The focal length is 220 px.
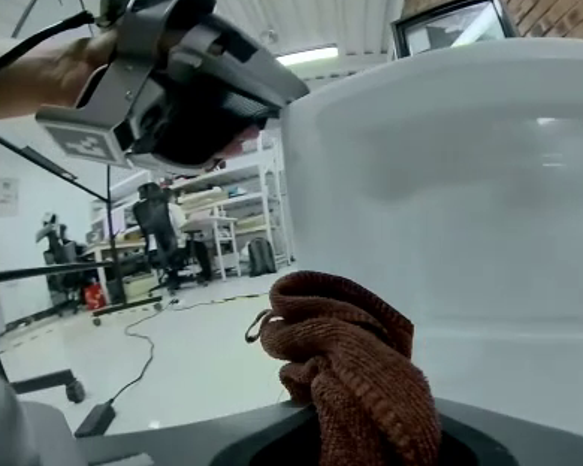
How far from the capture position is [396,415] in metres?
0.048

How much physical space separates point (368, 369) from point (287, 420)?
35mm

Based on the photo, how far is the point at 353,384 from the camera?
0.199ft

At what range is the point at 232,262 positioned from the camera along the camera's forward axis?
3.238 m

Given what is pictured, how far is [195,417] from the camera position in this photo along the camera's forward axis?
371 mm

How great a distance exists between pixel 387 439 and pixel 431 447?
0.047ft

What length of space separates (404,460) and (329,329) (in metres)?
0.054

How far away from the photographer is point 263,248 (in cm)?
301.3

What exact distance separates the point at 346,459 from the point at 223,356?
0.728 meters

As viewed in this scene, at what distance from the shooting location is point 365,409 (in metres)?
0.054

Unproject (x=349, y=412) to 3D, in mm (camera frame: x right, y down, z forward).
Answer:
(15, 57, 56)

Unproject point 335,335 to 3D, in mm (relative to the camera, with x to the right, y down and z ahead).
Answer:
(15, 38, 78)

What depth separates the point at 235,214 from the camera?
3.401 metres

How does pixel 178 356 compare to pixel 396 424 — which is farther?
pixel 178 356

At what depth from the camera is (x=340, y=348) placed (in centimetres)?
7.3

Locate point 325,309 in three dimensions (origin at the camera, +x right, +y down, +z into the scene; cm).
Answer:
(1.3, 3.2, 9.0)

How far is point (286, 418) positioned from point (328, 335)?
1.39 inches

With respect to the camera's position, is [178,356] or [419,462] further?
[178,356]

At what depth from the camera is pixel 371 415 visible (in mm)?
52
